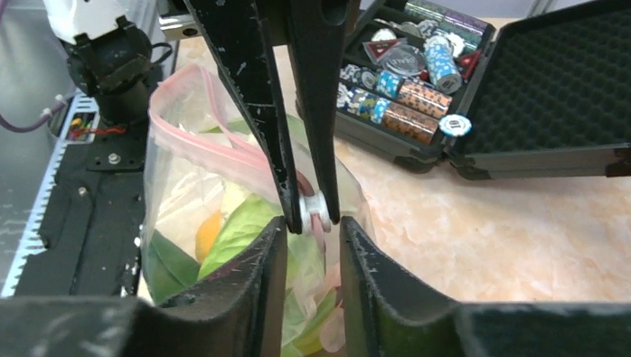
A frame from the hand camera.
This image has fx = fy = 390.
Looking through the camera, pixel (264, 294) is about 9 centimetres away.
Pixel (515, 145) sits 46 centimetres from the camera.
Between pixel (277, 26) and pixel (178, 14), the one more in the foreground is pixel (277, 26).
Measured from the camera, the farther of pixel (442, 108) and pixel (522, 25) is pixel (522, 25).
As the crow flies, pixel (515, 145) to pixel (522, 25) is 29 centimetres.
Pixel (183, 28) has a depth from the camera of 15 centimetres.
The real-world distance between pixel (277, 26) and pixel (178, 14) is approximately 6 centimetres.
